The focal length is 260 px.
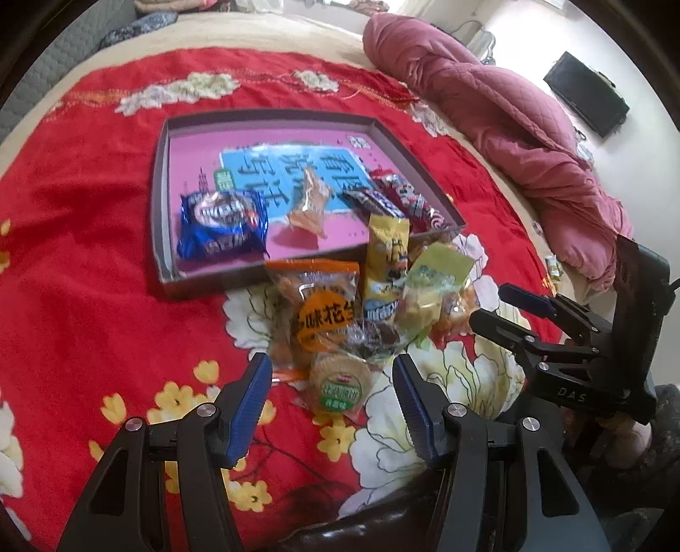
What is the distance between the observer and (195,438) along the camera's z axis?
0.059 metres

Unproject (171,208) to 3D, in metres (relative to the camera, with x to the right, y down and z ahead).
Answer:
(-0.143, -0.072, 0.190)

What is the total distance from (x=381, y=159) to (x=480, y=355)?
279mm

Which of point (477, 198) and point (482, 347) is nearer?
point (482, 347)

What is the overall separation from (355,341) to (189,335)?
0.107 meters

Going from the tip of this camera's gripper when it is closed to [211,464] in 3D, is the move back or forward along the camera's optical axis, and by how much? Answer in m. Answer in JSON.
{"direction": "back", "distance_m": 0.078}

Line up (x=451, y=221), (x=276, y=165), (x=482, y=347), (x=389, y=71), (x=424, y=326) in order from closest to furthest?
(x=424, y=326) → (x=482, y=347) → (x=276, y=165) → (x=451, y=221) → (x=389, y=71)

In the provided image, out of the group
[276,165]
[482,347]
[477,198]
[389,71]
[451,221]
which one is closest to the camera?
[482,347]

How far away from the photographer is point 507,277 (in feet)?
0.980

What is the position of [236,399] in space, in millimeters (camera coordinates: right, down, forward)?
(-34, 38, 81)

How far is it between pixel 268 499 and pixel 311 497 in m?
0.027

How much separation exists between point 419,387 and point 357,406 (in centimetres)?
7.4

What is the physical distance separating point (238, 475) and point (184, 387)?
0.204ft

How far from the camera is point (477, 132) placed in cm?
55.8

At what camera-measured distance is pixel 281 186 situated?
243 millimetres

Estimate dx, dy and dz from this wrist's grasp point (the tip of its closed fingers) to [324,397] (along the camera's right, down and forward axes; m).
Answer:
(-0.006, 0.029, 0.018)

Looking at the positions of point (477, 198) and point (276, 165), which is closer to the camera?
point (276, 165)

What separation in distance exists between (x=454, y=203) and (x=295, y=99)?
0.304m

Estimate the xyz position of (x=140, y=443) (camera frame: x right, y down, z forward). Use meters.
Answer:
(-0.058, 0.046, 0.052)

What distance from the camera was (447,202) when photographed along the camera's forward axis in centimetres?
28.5

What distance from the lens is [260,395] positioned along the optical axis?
3.75 inches

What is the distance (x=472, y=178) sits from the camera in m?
0.411

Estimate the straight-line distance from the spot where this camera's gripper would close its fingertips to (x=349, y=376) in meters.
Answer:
0.028

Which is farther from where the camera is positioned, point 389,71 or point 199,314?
point 389,71

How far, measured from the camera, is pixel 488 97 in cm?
47.6

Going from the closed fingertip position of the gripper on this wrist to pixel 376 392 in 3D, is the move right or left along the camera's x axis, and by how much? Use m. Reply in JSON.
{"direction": "right", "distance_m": 0.031}

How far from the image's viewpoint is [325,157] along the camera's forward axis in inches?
11.42
